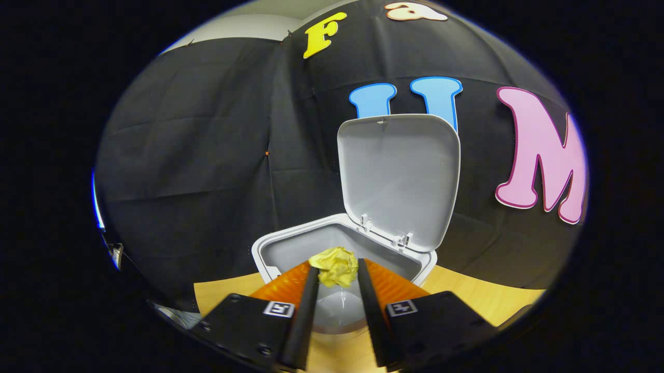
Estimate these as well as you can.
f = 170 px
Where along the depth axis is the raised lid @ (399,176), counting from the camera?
19.6 cm
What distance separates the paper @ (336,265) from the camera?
12.4 cm
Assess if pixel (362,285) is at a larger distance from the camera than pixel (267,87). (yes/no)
no
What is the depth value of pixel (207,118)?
59.8 cm
